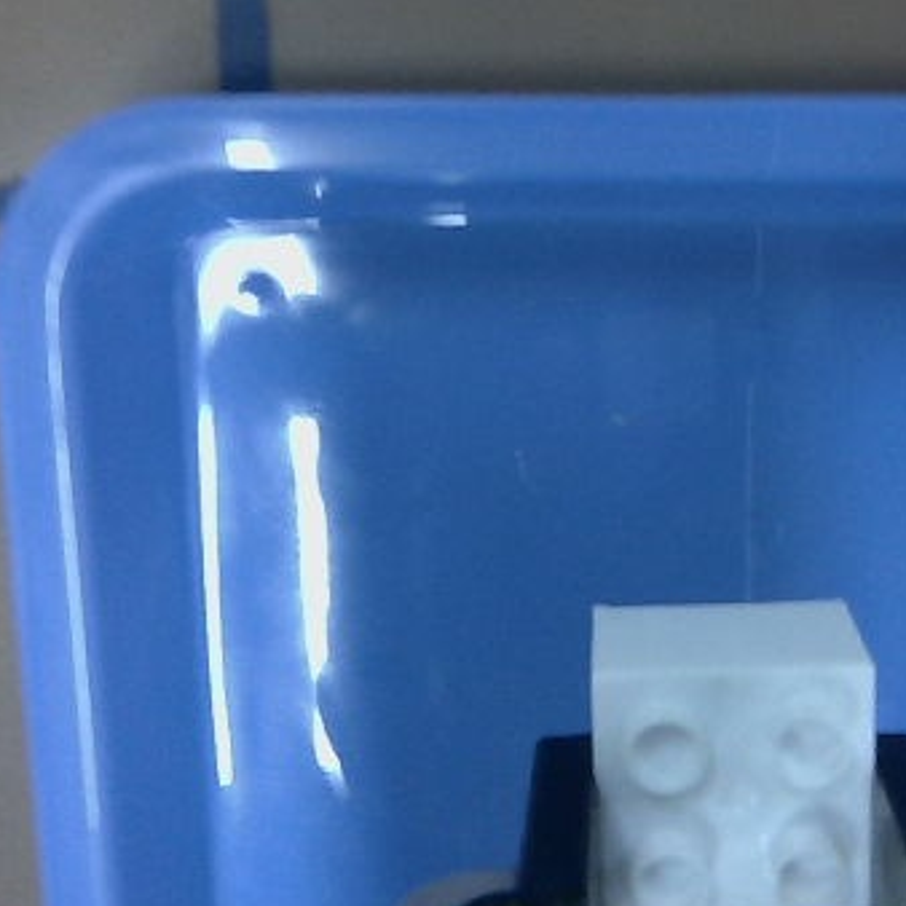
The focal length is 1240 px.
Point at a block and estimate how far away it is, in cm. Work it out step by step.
Location: (733, 708)
Edge pixels: (596, 763), (872, 763)
Apparent size = 872 - 596 = 276 px
Actual size ≈ 3.1 cm
Depth = focal length × actual size / apparent size = 1240 × 3.1 / 276 = 13.9 cm
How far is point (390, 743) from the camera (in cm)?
26.5
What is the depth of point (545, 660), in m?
0.26
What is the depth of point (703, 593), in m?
0.26
